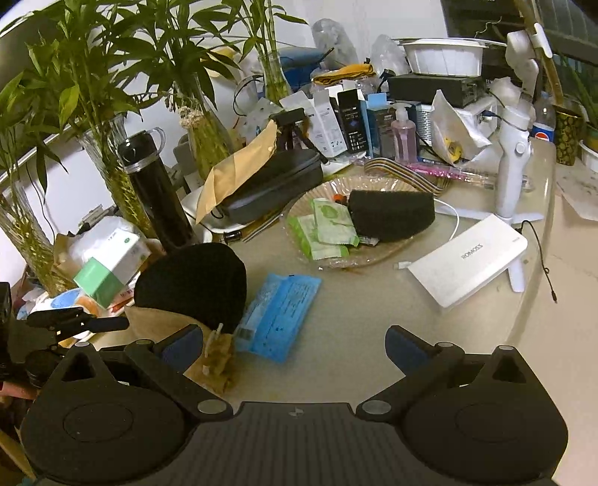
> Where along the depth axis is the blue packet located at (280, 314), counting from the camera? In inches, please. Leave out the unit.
12.8
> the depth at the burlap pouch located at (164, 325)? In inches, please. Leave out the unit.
10.7
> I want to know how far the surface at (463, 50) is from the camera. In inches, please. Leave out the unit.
16.8
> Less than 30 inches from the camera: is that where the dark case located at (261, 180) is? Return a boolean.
true
